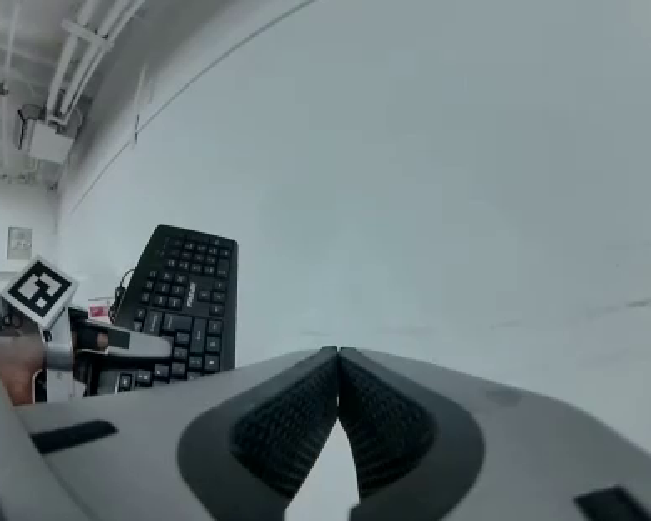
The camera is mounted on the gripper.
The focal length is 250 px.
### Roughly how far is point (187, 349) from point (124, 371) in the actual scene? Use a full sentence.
Between point (187, 349) and point (124, 371), the distance is 8.2 centimeters.

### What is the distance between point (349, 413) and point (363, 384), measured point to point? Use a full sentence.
A straight line from point (349, 413) to point (363, 384) would be 2.1 centimeters long.

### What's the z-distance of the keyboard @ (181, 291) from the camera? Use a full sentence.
The z-distance from the camera to the keyboard @ (181, 291) is 34.5 centimeters.

